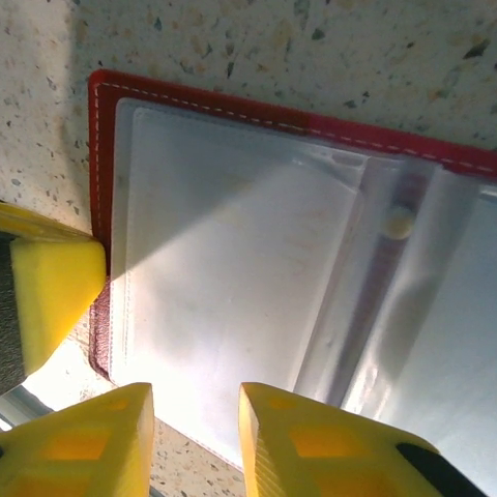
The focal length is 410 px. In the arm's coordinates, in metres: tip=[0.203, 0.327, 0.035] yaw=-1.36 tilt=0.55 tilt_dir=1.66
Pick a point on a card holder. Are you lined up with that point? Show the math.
Card holder: pixel (292, 118)
Where the gripper would land: (236, 355)
Error right in the image ~ 0.011 m
Error up in the image ~ 0.060 m
Image right, in the arm's axes = (cos(yaw), sin(yaw)) = (cos(-1.36), sin(-1.36)) = (0.209, -0.978)
Image up, in the arm's axes = (-sin(yaw), cos(yaw)) = (0.978, 0.209)
Move = error right * image right + error up * image up = 0.011 * (0.209, -0.978) + 0.060 * (0.978, 0.209) = (0.061, 0.002) m
Goal = tip + move = (0.203, 0.327) + (0.061, 0.002) = (0.264, 0.329) m
Distance to move = sqrt(0.061**2 + 0.002**2) = 0.061 m
Lined up (within 0.02 m)? 0.061 >= 0.02, so no
